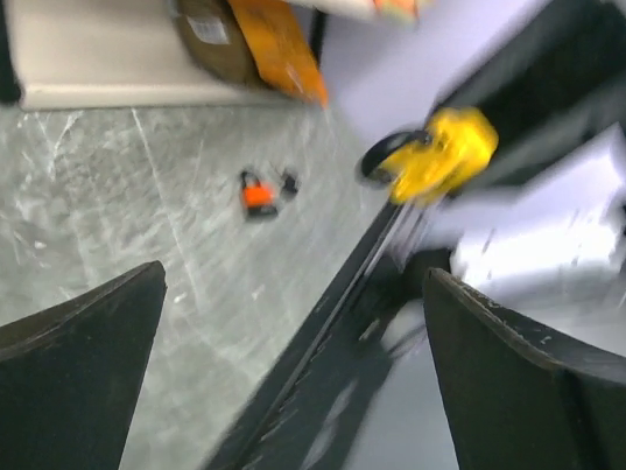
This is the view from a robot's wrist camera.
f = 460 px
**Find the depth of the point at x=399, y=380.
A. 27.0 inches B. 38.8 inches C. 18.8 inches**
A

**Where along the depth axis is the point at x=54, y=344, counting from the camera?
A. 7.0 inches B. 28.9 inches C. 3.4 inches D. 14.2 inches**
C

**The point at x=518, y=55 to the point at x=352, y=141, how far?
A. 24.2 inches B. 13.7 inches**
A

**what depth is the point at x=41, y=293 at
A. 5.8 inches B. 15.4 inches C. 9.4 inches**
B

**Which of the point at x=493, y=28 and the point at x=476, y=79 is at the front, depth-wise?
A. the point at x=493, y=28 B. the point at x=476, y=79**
B

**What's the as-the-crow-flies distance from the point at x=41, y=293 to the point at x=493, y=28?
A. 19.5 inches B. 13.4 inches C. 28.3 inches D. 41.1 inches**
C

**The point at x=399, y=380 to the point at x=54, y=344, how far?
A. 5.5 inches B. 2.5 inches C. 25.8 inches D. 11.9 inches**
C

